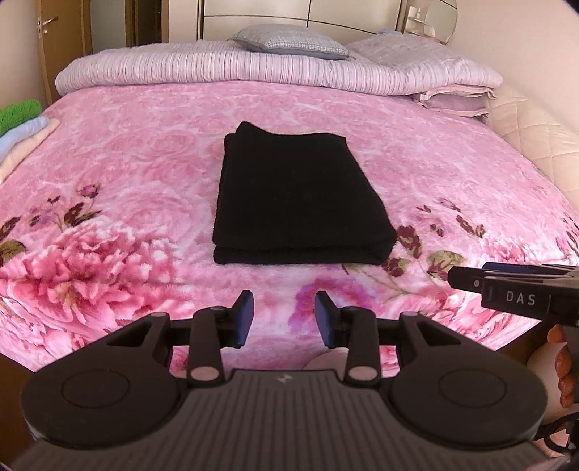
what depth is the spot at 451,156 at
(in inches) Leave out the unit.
24.8

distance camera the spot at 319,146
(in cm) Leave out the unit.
40.8

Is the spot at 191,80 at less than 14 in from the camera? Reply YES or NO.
NO

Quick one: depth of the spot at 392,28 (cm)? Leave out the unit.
186.9

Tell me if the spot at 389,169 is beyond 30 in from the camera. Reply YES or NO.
NO

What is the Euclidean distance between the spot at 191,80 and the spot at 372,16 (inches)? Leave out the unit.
81.3

